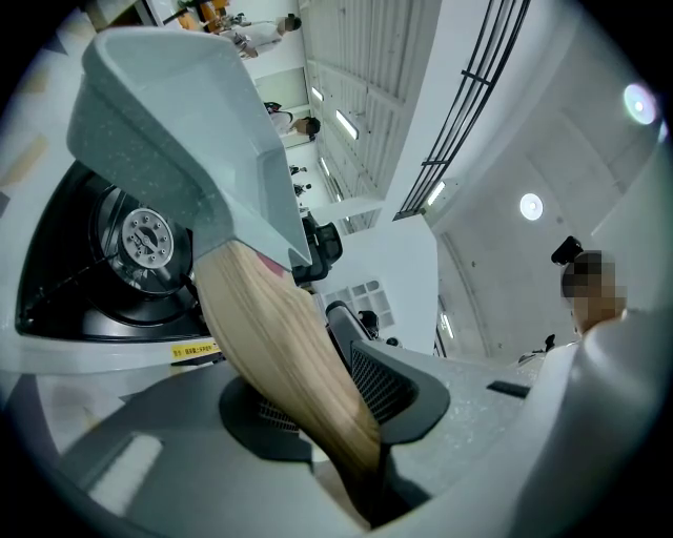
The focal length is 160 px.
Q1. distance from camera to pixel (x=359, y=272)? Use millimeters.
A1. 3219 millimeters

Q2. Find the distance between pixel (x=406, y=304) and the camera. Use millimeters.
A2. 3054 millimeters

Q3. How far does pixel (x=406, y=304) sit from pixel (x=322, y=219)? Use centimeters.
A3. 235.6 centimeters

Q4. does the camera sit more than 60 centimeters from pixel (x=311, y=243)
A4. yes

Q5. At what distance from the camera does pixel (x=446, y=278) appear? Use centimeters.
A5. 480.4 centimeters

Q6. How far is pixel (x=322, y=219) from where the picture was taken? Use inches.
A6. 108.0 inches

